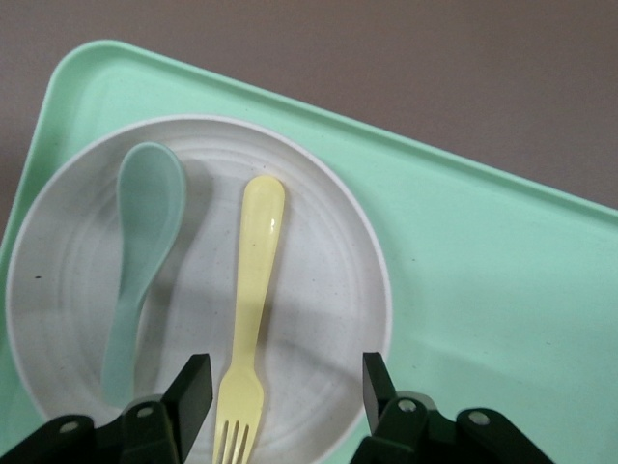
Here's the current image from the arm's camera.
(1) I want to touch the spoon at [151, 186]. How should I move, in my own frame? Report lengths in centimeters.
Solution: 7.1 centimetres left / 8.0 centimetres up / 3.8 centimetres forward
(2) What's the planar correction from the current tool axis to the tray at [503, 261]? Report lengths in centimeters.
Solution: 11.7 centimetres right / 3.9 centimetres up
(3) how far should the hand go to the side and up or down to be in front of the plate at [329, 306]
Report lengths in centimeters.
Solution: 2.2 centimetres right / 1.3 centimetres up
(4) Is the fork rightward of where the gripper currently is?
Solution: no
(5) Could you estimate how far the plate is from the camera? Report lengths in centimeters.
Solution: 21.0 centimetres
